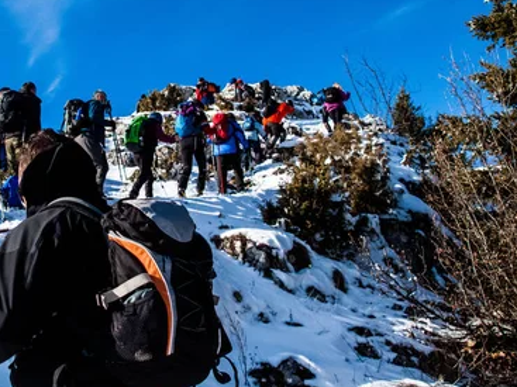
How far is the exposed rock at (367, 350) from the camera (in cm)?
614.6
